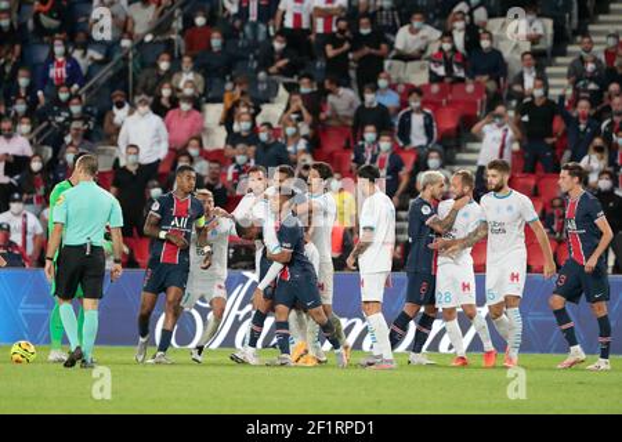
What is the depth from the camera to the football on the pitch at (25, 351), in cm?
1987.5
